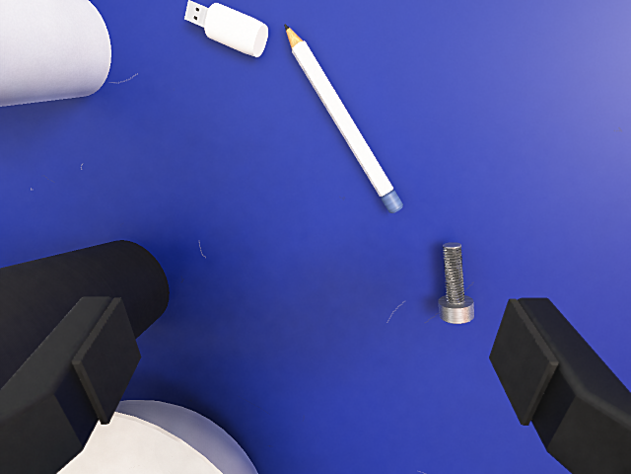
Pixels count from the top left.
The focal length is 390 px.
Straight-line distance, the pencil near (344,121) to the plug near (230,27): 6.4 centimetres.
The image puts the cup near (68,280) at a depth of 18.1 centimetres.
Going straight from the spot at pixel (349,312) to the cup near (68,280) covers 13.6 centimetres.
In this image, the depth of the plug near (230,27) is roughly 16.9 centimetres.
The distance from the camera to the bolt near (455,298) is 17.3 centimetres.
